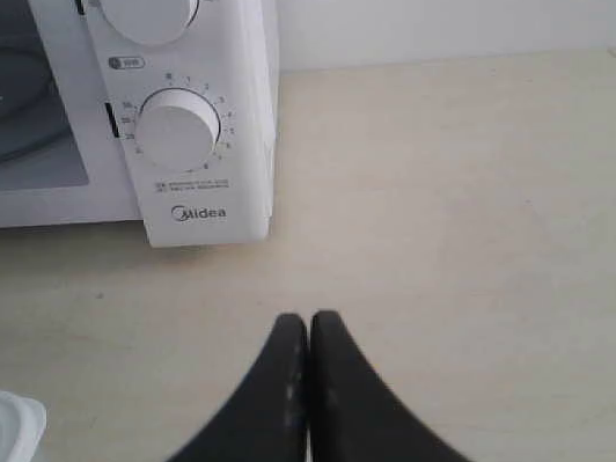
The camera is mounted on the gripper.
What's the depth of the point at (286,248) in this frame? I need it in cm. 40.6
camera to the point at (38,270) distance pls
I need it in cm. 40.5
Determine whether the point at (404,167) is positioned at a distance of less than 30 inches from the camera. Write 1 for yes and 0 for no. 1
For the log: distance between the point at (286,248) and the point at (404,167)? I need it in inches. 5.4
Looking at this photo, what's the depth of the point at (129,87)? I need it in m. 0.313
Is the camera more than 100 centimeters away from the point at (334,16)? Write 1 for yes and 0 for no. 0
